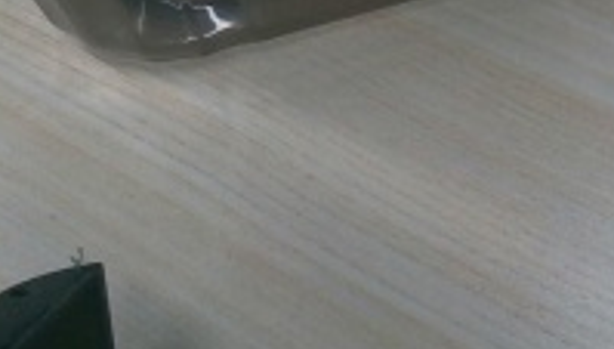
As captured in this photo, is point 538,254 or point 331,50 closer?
point 538,254

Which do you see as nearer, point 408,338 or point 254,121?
point 408,338

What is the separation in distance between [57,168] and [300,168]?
0.138 feet

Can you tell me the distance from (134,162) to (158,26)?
0.088 feet

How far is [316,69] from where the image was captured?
128 millimetres

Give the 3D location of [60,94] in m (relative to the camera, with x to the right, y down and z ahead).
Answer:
(-0.045, -0.014, 0.130)

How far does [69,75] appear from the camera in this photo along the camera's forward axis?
13.2 centimetres

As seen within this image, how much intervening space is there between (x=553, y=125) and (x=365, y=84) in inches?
1.37

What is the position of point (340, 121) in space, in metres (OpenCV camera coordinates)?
(0.006, -0.009, 0.121)

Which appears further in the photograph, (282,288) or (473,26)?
(473,26)

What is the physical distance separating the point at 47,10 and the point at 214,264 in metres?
0.062

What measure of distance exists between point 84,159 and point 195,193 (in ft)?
0.070

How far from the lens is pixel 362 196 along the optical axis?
0.113 metres

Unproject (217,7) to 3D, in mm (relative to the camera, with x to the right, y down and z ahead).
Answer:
(-16, -31, 134)

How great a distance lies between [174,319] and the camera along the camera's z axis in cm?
10.4

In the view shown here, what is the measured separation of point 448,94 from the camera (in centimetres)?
12.2

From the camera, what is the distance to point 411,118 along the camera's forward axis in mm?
120

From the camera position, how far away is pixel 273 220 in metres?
0.112

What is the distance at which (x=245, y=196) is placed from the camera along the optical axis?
0.377 ft

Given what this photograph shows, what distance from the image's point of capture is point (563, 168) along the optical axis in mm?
112

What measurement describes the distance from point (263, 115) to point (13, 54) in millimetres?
51
